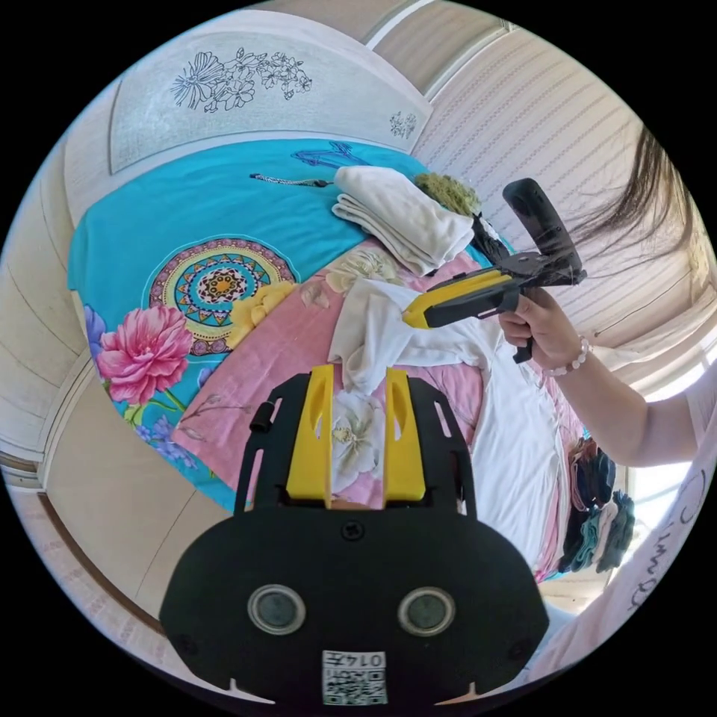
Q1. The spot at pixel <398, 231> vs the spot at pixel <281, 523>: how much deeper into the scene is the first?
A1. 35.4 centimeters

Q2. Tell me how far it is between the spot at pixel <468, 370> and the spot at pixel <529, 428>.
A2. 33.2 centimeters

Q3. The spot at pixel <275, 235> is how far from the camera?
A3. 32.6 centimeters

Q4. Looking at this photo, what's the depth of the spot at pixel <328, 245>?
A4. 37.9 centimeters

